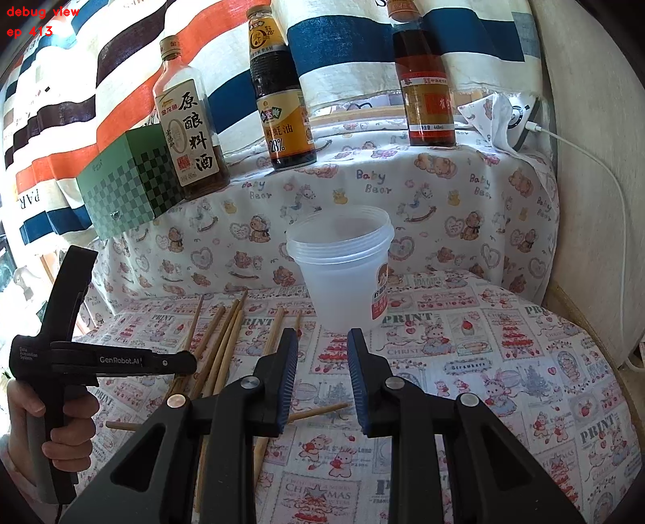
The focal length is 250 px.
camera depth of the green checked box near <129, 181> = 24 centimetres
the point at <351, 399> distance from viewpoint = 18 centimetres
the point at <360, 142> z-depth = 32 centimetres
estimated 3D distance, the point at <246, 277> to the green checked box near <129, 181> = 22 centimetres
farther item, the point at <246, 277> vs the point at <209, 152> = the point at <246, 277>
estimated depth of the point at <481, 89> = 19 centimetres
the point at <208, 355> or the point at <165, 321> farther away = the point at <165, 321>
